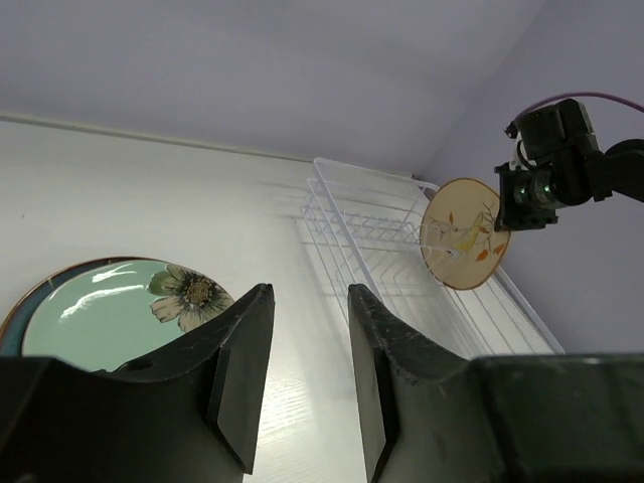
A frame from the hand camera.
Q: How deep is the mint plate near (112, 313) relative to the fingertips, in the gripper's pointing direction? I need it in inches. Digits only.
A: 4.4
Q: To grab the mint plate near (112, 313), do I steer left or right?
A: left
